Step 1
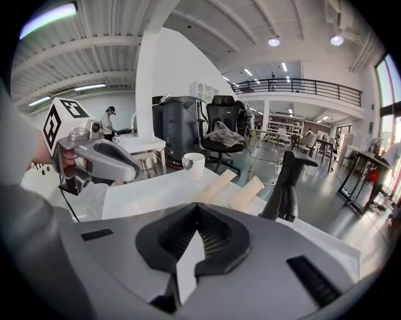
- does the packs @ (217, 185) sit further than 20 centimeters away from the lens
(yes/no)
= Yes.
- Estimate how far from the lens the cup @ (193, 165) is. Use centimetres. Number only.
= 31.0
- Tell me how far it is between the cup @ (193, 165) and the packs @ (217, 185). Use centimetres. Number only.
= 10.3
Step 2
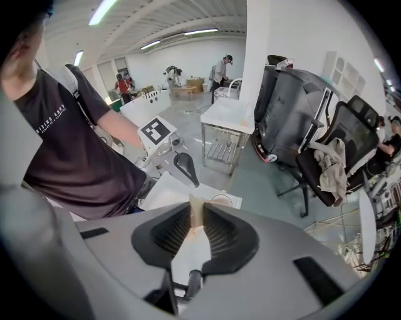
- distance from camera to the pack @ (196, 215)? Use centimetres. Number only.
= 10.6
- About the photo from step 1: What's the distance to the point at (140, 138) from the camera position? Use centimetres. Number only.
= 114.5
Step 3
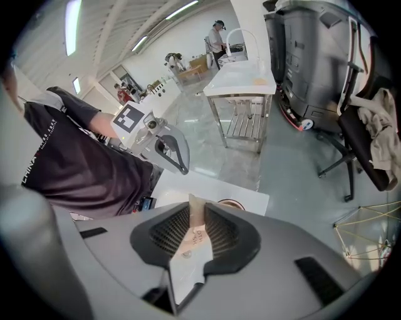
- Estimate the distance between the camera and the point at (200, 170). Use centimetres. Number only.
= 124.5
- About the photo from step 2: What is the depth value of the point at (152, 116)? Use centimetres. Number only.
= 259.2
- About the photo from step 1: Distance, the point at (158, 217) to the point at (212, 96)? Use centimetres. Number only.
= 345.6
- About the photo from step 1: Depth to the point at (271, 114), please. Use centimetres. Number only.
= 467.2
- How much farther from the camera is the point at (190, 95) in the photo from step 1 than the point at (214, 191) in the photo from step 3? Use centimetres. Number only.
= 223.9
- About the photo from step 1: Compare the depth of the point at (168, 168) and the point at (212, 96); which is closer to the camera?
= point at (168, 168)
